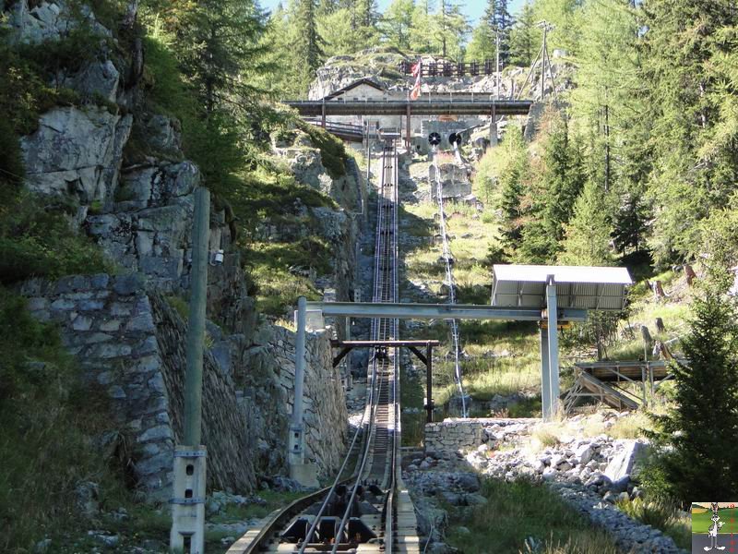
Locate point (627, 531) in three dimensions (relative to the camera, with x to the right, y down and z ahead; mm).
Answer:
(3849, 3781, 14227)

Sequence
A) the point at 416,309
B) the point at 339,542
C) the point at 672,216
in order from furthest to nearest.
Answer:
the point at 672,216, the point at 416,309, the point at 339,542

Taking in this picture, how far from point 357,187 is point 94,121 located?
49.1 metres

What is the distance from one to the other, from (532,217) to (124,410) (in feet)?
129

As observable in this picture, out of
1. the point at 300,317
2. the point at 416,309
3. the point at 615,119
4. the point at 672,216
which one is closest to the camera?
the point at 300,317

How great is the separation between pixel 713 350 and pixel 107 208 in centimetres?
1270

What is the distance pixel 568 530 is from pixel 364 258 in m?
46.8

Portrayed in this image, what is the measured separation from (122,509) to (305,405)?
54.7 feet

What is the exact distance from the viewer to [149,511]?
35.9 feet

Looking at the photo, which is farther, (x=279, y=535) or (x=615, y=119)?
(x=615, y=119)

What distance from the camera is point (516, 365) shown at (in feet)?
137

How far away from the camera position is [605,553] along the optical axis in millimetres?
11492

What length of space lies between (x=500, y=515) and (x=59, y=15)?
14.8m

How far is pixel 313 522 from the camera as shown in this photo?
11.7 m

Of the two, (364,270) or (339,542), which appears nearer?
(339,542)

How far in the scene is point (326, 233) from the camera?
51.4m

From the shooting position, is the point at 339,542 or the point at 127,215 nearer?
the point at 339,542

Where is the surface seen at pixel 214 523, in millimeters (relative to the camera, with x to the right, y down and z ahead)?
(-1868, 2972, 11562)

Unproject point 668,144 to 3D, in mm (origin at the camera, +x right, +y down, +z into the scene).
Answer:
(13098, -5792, 41844)

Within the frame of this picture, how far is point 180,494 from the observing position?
9547 mm

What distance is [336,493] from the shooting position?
1477cm

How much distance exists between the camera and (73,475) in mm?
10312

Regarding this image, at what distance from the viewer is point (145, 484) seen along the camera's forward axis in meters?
11.7
